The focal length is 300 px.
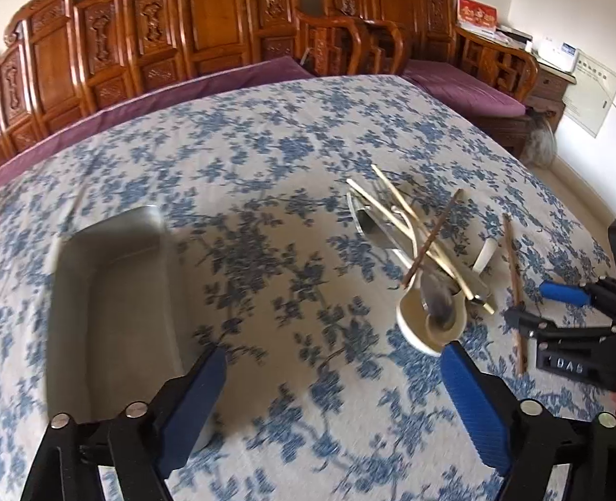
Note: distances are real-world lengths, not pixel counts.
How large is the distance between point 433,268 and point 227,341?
7.36 inches

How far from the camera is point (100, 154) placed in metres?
0.436

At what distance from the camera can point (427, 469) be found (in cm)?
15.7

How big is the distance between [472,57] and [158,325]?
1.602 metres

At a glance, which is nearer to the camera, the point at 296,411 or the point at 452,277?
the point at 296,411

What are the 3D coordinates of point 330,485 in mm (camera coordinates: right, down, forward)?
(12, 154, 156)

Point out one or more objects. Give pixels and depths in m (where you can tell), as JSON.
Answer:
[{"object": "side cabinet", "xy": [552, 83], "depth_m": 0.980}, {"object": "blue-and-white floral cloth", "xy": [285, 166], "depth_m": 0.374}, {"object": "white wall", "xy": [596, 19]}]

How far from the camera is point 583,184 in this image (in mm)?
1148

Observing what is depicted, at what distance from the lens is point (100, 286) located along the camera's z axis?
0.850 ft

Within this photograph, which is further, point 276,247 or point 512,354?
point 276,247

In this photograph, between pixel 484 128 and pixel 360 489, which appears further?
pixel 484 128

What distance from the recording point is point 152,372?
0.207 m

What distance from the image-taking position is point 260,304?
248 millimetres

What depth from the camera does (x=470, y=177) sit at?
1.204 ft

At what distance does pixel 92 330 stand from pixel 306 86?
0.575 meters

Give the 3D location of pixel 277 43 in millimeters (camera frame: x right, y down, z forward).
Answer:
(-141, -841, 1023)

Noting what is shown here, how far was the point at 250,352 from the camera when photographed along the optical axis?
0.725ft

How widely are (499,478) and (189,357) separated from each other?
0.247 m
